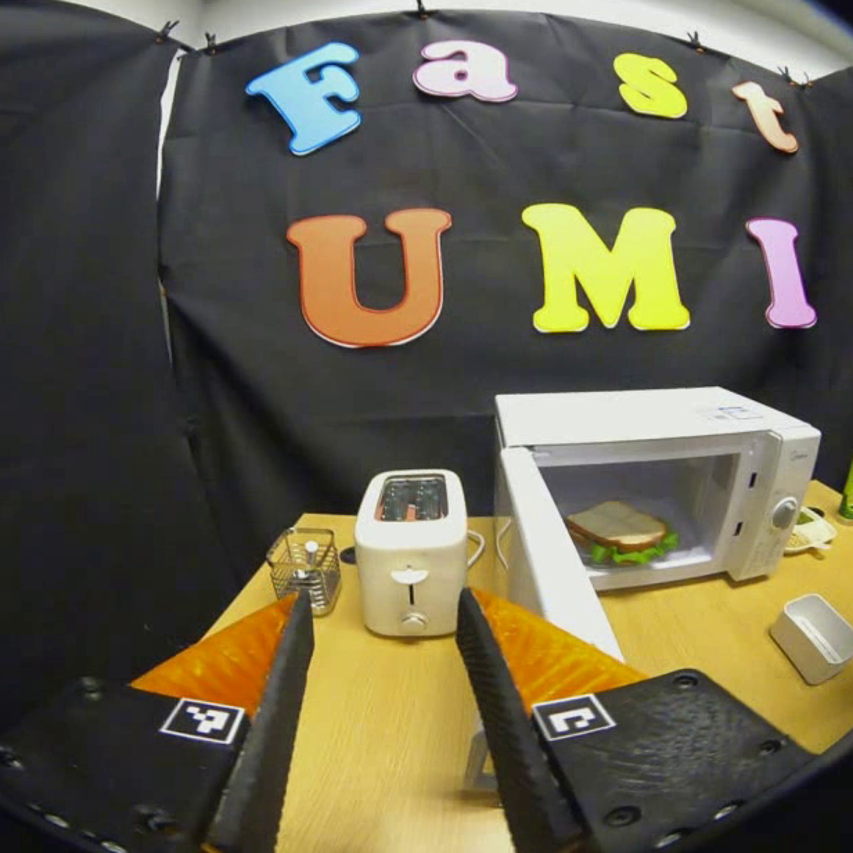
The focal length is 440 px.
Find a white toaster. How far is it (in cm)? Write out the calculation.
Position in the image: (413, 558)
Edges: (356, 553), (467, 553)
Apparent size = 467 - 356 = 111 px
True size ≈ 11.0 cm
Depth = focal length × true size / apparent size = 440 × 11.0 / 111 = 43.6 cm
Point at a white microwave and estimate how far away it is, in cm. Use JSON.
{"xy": [683, 452], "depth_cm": 39.7}
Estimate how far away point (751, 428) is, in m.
0.381
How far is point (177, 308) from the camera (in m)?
0.746
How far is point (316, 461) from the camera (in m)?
0.829
